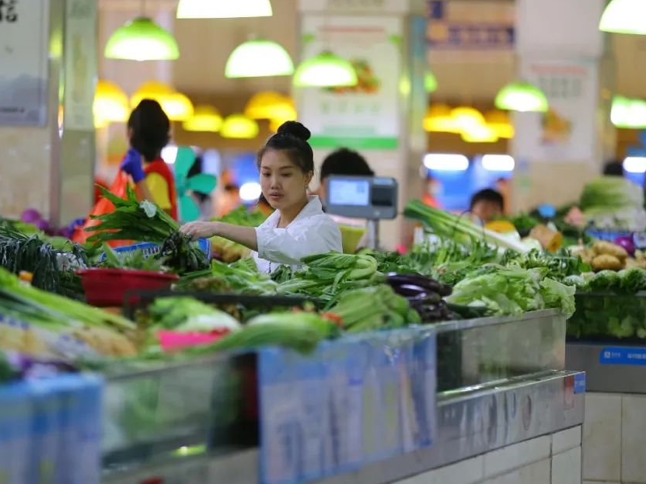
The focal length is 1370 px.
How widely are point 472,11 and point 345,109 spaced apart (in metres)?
9.49

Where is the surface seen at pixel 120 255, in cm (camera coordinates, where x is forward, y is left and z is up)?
(531, 79, -5)

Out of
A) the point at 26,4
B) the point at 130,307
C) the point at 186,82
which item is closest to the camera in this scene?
the point at 130,307

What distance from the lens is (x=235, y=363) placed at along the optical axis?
3.41 meters

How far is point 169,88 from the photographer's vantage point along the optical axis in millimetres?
20146

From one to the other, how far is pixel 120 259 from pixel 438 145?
77.3ft

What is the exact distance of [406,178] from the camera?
533 inches

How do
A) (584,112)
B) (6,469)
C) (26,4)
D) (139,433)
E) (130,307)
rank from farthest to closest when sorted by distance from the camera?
1. (584,112)
2. (26,4)
3. (130,307)
4. (139,433)
5. (6,469)

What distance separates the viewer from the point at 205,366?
3284mm

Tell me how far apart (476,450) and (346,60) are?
911cm

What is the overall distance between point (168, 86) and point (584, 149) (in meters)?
6.95

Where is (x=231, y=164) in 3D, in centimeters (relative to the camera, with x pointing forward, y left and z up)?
(3005, 201, 170)

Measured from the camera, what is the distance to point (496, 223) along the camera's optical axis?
9816 mm

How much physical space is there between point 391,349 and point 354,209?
15.2ft

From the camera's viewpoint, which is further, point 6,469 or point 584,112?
point 584,112

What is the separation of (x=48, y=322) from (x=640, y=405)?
3.73 meters

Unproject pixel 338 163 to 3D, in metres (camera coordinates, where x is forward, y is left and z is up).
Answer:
(9.14, -0.10, 0.52)

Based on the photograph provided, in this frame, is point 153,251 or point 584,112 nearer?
point 153,251

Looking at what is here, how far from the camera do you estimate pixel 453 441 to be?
4.42 metres

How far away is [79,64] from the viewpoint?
958 cm

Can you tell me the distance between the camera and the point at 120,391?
119 inches

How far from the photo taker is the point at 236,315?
3.97 m

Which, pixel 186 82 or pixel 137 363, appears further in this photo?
pixel 186 82
